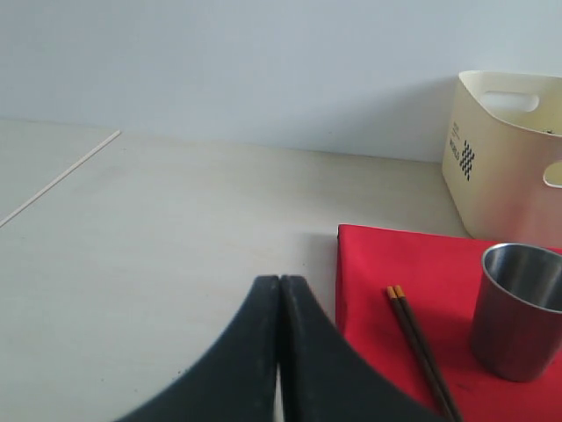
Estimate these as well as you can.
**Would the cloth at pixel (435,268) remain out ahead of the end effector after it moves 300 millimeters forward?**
no

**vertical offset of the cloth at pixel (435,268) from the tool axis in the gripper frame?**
down by 136 millimeters

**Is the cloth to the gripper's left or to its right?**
right

